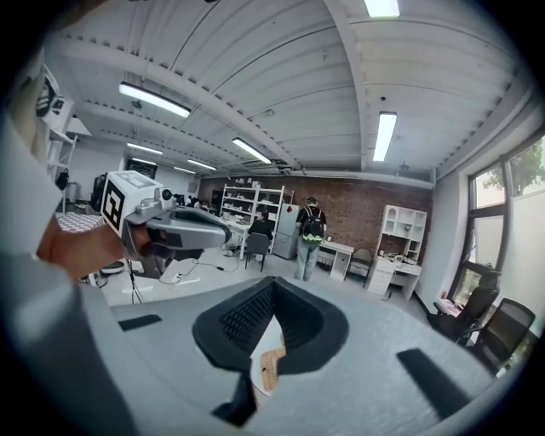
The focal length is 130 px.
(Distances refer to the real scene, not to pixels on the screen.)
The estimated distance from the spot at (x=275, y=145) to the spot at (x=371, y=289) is 12.6 ft.
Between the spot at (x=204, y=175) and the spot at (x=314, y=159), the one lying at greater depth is the spot at (x=204, y=175).
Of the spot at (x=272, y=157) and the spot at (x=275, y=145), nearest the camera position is the spot at (x=275, y=145).
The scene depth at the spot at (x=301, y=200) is 12.9 ft.
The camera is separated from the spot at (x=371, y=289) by 6.7 ft.
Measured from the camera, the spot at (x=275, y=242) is 12.0 ft away.
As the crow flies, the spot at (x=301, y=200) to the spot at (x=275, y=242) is 4.9 ft.
